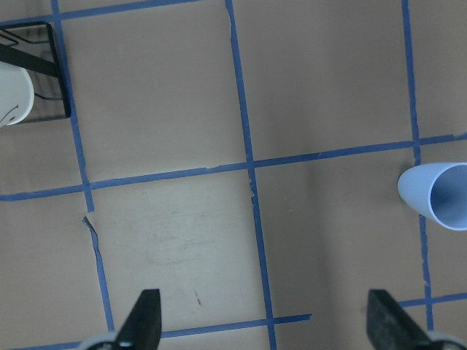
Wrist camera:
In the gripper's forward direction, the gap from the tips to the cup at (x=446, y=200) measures 12.0 inches.
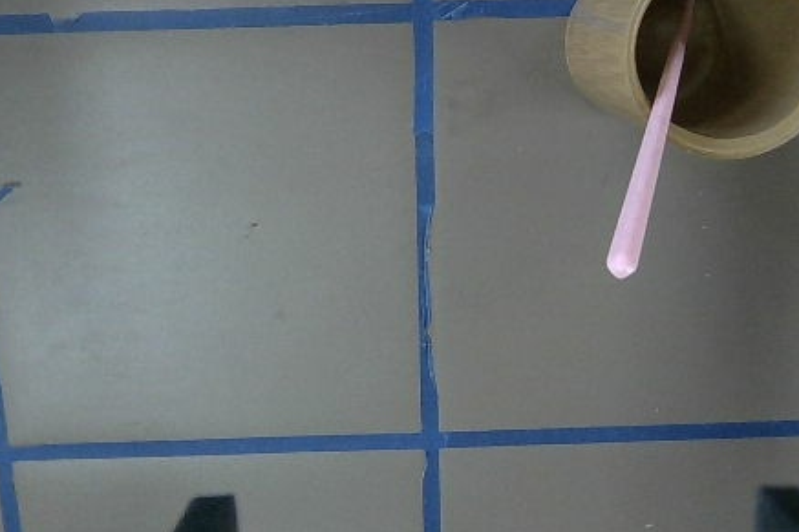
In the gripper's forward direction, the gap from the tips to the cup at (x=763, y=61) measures 9.1 inches.
